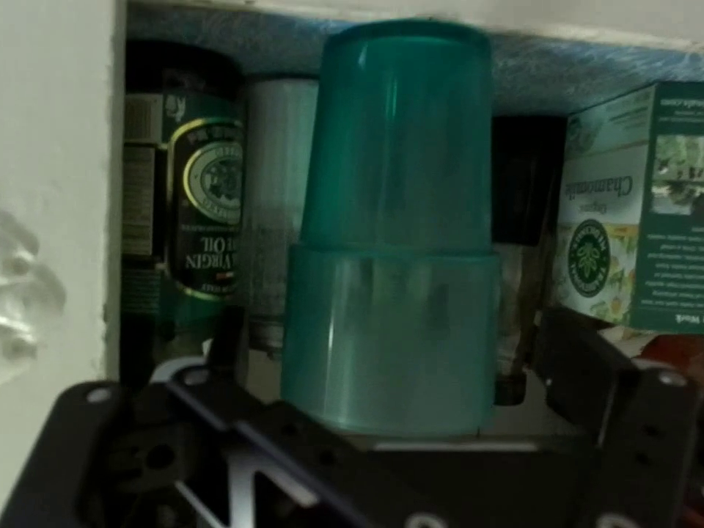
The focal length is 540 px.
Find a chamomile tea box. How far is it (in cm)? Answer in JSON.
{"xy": [654, 251], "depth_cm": 24.4}
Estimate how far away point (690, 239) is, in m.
0.241
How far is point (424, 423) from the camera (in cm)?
19.1
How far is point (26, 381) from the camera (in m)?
0.160
